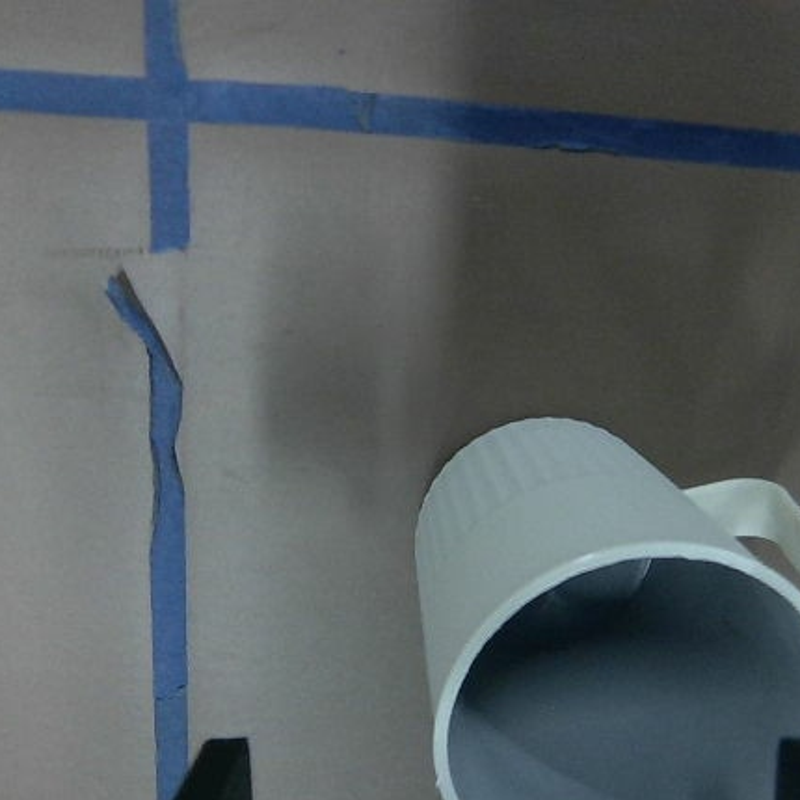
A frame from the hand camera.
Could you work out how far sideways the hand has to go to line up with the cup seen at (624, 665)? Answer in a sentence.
The left/right gap between the gripper fingers and the cup seen at (624, 665) measures 1.5 in right.
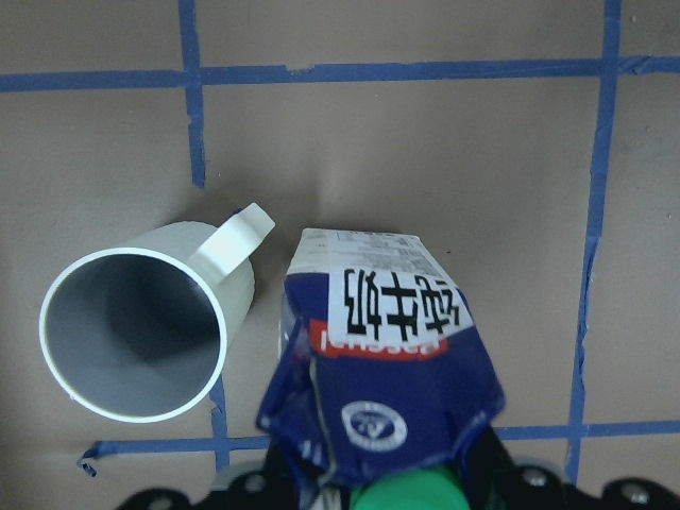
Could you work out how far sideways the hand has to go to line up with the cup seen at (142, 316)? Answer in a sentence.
The left/right gap between the gripper fingers and the cup seen at (142, 316) measures 5.3 in left.
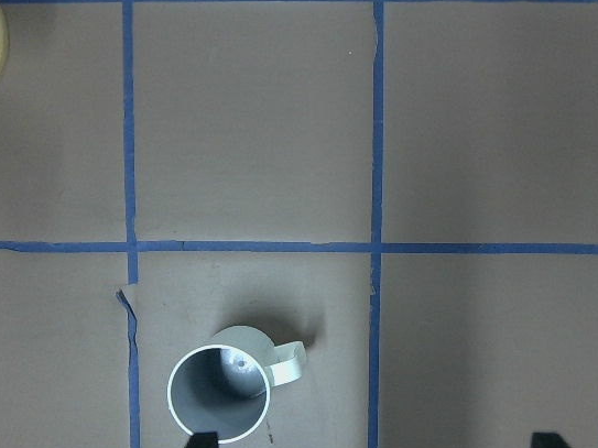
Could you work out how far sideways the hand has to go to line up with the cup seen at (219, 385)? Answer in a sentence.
The left/right gap between the gripper fingers and the cup seen at (219, 385) measures 5.0 in left.
